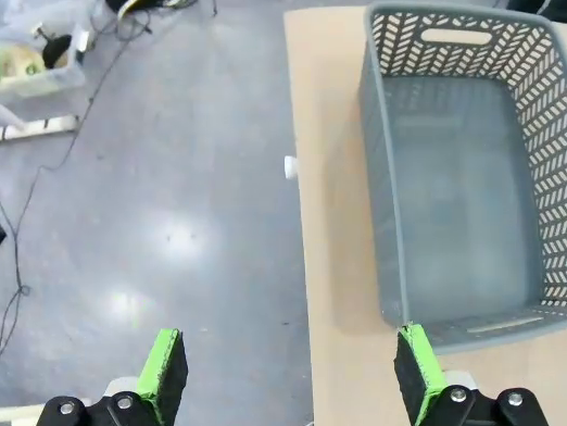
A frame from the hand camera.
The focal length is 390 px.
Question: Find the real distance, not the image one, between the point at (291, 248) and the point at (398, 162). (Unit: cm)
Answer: 87.0 centimeters

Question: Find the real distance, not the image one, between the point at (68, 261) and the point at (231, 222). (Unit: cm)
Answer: 63.2 centimeters

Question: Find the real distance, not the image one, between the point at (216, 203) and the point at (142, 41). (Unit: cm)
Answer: 78.1 centimeters

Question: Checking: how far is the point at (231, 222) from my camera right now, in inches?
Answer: 50.7 inches

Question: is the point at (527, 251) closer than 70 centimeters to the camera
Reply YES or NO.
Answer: YES

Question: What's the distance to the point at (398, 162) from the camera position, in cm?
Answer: 41.4 centimeters

